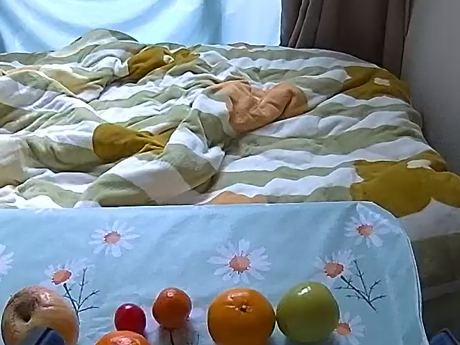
To be horizontally centred in the photo, the cherry tomato located at (130, 318) would need to move right.
To place the small green fruit located at (307, 314) at the cherry tomato located at (130, 318), the robot would have to move it horizontally to the left in the image.
